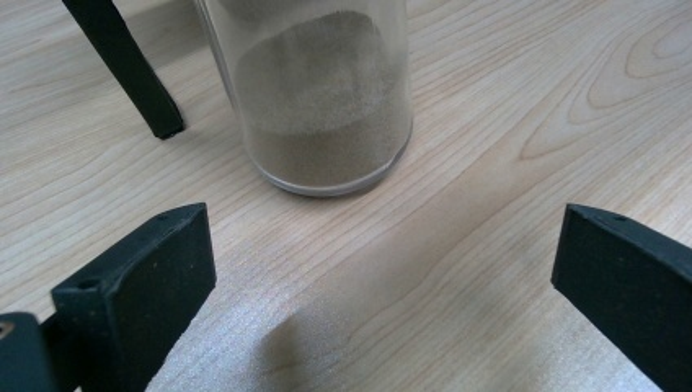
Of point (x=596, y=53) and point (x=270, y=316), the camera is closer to point (x=270, y=316).
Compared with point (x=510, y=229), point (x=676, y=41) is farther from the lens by 6.8 cm.
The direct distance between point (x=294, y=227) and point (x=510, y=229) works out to 10.3 cm.
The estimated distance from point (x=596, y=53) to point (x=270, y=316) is 26.0 cm.
